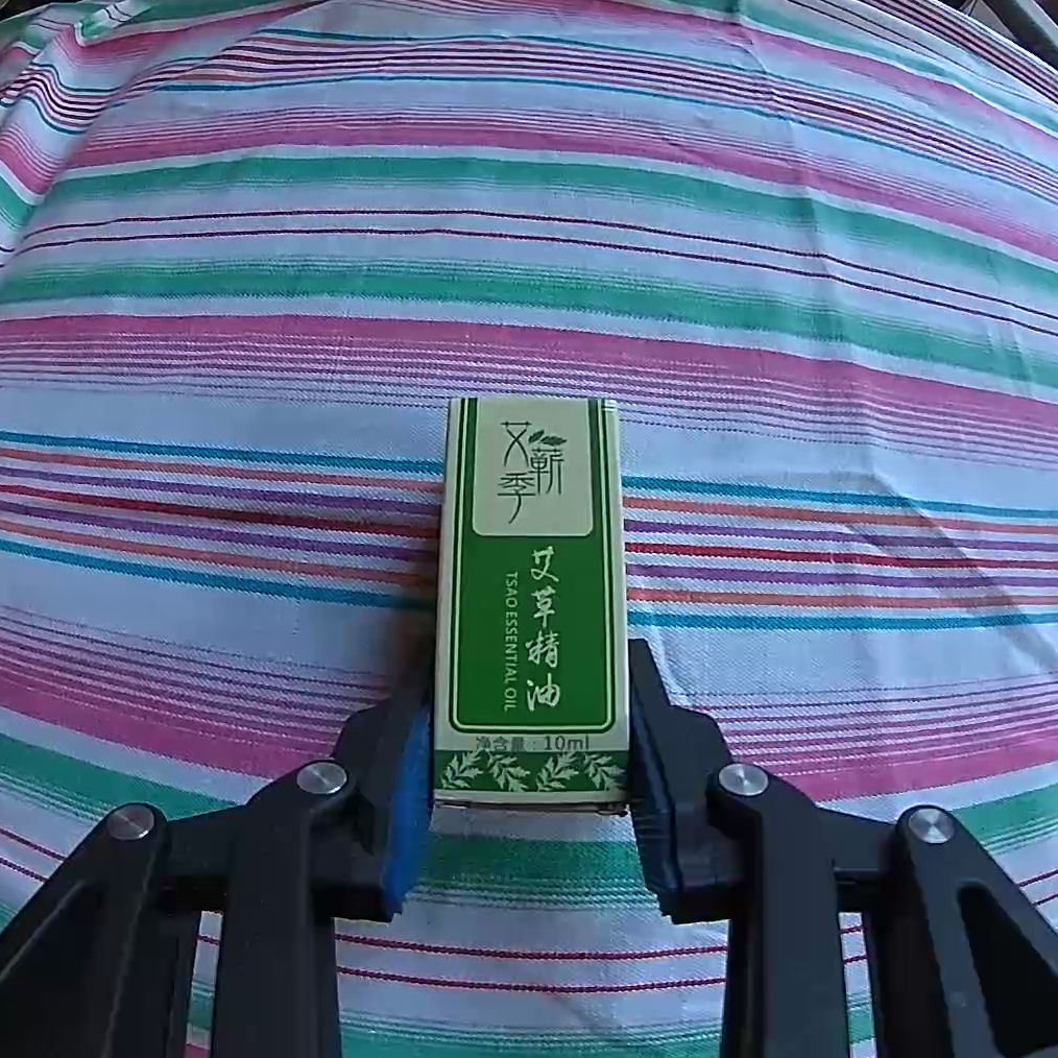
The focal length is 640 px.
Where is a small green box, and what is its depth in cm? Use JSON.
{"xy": [529, 663], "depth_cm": 9.9}
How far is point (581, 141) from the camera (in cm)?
18.3
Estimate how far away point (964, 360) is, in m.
0.162
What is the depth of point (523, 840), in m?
0.112
